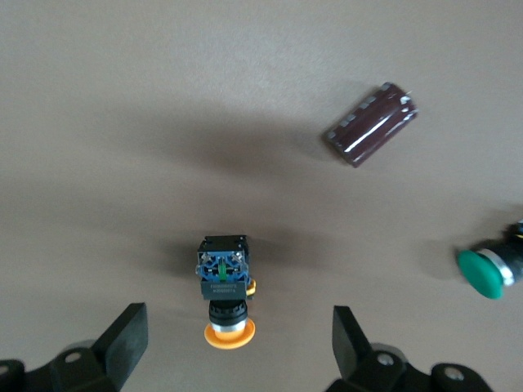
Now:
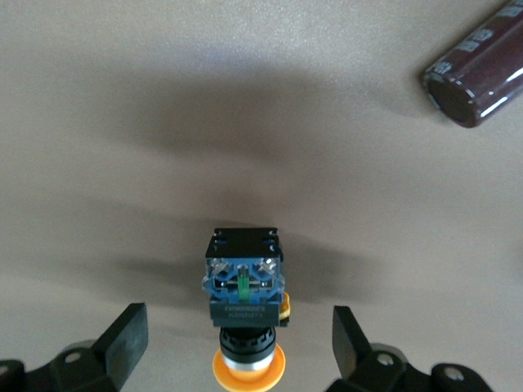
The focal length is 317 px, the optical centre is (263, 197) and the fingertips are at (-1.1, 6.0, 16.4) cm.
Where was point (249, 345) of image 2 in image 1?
[227, 312]
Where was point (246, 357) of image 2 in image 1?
[225, 321]
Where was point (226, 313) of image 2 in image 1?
[211, 289]
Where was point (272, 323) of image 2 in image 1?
[242, 297]
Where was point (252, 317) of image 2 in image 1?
[228, 292]
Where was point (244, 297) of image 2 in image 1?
[223, 278]
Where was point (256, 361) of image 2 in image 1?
[233, 324]
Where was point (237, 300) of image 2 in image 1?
[218, 280]
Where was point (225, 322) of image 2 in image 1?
[211, 297]
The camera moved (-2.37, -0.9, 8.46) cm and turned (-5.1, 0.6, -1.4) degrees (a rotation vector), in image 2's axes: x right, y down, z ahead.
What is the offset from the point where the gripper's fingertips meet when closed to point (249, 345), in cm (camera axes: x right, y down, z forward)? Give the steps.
Match in image 1: (227, 312)
Lens distortion: small
With the camera's turn undone = (227, 312) rotated by (5.1, -0.6, 1.4) degrees = (222, 280)
Parallax in y = 280 - 345 = -65 px
Pixels from centre = 280 - 197 = 83 px
Depth = (focal length * move down - pixels from centre * move ahead) / parallax = (317 * (-0.9) - 83 * 8.46) / (-65) = (-285.3 - 702.18) / (-65) = -987.48 / (-65) = 15.2 cm
Right of the camera = (x - centre x) * depth / focal length = (249 - 263) * 15.2 / 317 = -0.7 cm
Down from the camera = (y - centre y) * depth / focal length = (345 - 197) * 15.2 / 317 = 7.1 cm
Offset = (right, down, depth) - fingertips = (-0.7, 7.1, 15.2) - (-1.1, 6.0, 16.4) = (0.4, 1.1, -1.2) cm
Would closing now pinch that exact spot? maybe
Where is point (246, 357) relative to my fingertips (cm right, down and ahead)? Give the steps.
Match in image 1: (225, 321)
Lens distortion: small
With the camera's turn undone = (225, 321) rotated by (5.1, -0.6, 1.4) degrees = (220, 289)
Parallax in y = 289 - 357 = -68 px
Pixels from centre = 289 - 197 = 92 px
Depth = (focal length * move down - pixels from centre * move ahead) / parallax = (317 * (-0.9) - 92 * 8.46) / (-68) = (-285.3 - 778.32) / (-68) = -1063.62 / (-68) = 15.6 cm
Right of the camera = (x - centre x) * depth / focal length = (246 - 263) * 15.6 / 317 = -0.8 cm
Down from the camera = (y - centre y) * depth / focal length = (357 - 197) * 15.6 / 317 = 7.9 cm
Offset = (right, down, depth) - fingertips = (-0.8, 7.9, 15.6) - (-1.1, 6.0, 16.4) = (0.3, 1.9, -0.8) cm
Would closing now pinch that exact spot? no
